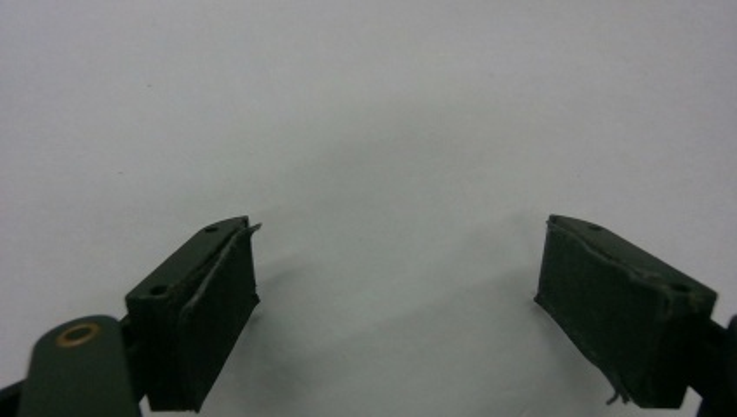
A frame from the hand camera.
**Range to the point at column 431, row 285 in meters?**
0.108m.

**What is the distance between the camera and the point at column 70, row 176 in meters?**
0.125m.

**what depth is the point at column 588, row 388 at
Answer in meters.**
0.096m.

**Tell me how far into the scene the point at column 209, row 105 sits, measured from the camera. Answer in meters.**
0.140m.

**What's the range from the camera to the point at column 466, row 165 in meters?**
0.128m.

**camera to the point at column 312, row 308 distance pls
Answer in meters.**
0.105m.

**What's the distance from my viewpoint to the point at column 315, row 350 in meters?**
0.100m.

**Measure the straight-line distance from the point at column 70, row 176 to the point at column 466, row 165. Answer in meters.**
0.133m.

